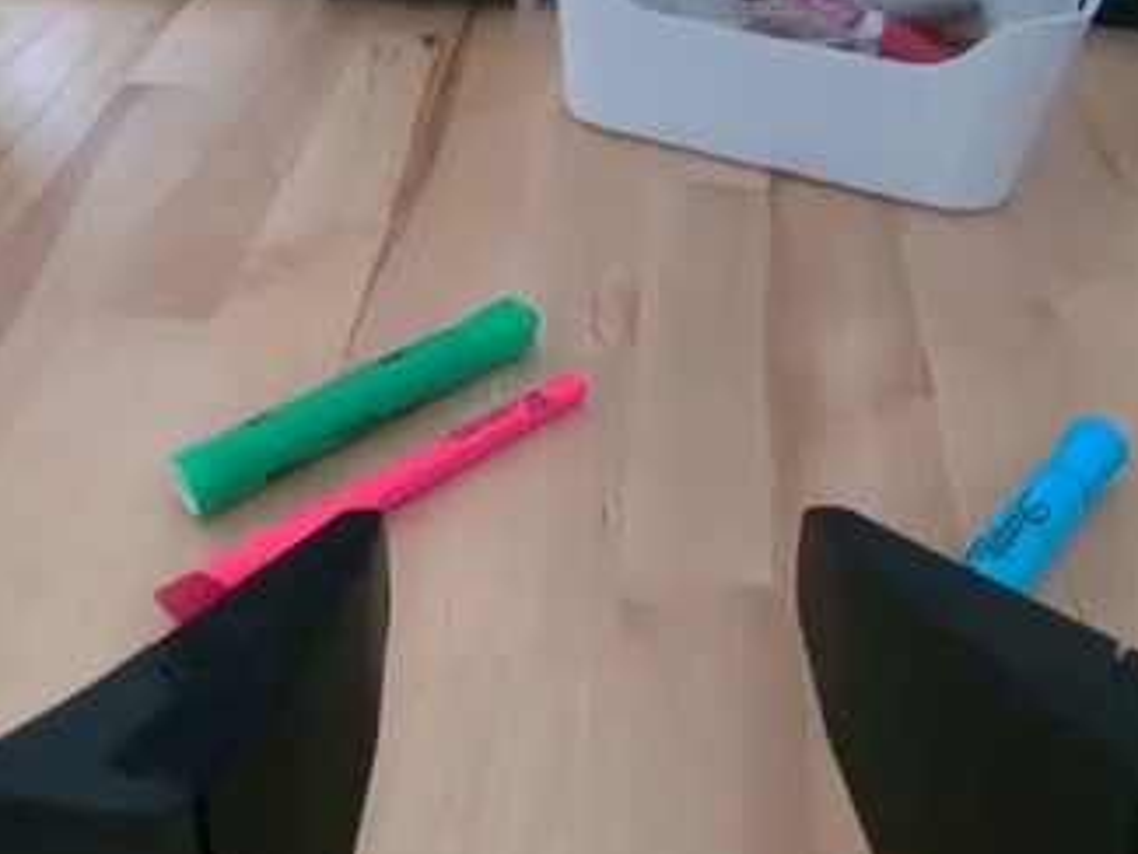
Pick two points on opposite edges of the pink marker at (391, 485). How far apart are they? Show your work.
Real span ≈ 13.5 cm
Edge pixels: (166, 606), (586, 382)
Span in pixels = √((586 − 166)² + (606 − 382)²) = 476 px
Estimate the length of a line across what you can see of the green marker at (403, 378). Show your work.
Real span ≈ 12.1 cm
Edge pixels: (178, 491), (535, 313)
Span in pixels = √((535 − 178)² + (491 − 313)²) = 399 px
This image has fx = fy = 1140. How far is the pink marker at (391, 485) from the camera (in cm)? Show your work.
Distance from the camera = focal length × real span / span in pixels = 1140 × 13.5 / 476 = 32.3 cm
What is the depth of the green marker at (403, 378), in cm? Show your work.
Distance from the camera = focal length × real span / span in pixels = 1140 × 12.1 / 399 = 34.6 cm
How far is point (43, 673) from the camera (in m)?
0.275
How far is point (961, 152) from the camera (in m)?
0.410
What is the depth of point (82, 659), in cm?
27.8
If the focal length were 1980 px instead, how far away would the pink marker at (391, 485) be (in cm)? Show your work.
Distance from the camera = focal length × real span / span in pixels = 1980 × 13.5 / 476 = 56.2 cm
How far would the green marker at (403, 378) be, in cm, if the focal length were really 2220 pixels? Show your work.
Distance from the camera = focal length × real span / span in pixels = 2220 × 12.1 / 399 = 67.3 cm
